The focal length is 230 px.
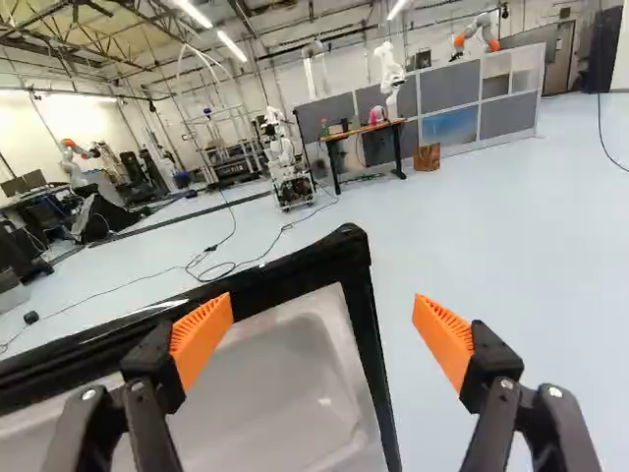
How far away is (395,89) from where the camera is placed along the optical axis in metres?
2.68

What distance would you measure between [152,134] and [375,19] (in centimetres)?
737.5

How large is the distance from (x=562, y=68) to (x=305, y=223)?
10.03m

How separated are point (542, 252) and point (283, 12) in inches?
329.55

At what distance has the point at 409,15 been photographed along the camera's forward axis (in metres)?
6.59

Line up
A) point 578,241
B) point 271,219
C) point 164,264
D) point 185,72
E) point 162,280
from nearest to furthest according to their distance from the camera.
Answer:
point 578,241 < point 162,280 < point 164,264 < point 271,219 < point 185,72

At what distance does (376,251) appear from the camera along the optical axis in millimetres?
1742

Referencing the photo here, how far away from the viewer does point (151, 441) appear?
8.1 cm

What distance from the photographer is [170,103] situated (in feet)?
22.37

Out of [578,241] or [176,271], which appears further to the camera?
[176,271]

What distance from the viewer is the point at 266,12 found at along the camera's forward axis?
6.18 m

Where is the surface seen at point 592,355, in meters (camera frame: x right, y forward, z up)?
(0.943, 0.794, -0.384)

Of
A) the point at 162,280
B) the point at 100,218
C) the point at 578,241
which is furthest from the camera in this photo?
the point at 100,218

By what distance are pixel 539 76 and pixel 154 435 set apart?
5020 mm

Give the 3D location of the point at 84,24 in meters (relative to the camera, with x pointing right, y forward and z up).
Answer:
(-5.117, 4.604, 4.733)

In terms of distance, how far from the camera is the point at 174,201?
5673 millimetres

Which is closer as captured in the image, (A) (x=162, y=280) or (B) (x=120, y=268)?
(A) (x=162, y=280)

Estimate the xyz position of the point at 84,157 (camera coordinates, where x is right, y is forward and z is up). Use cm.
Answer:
(-435.3, 411.7, 160.6)

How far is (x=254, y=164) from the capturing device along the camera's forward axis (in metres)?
5.75

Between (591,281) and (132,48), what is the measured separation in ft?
31.33

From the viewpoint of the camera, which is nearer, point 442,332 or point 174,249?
point 442,332

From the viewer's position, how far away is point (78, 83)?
5614 mm

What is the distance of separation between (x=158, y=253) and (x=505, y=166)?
13.707 feet
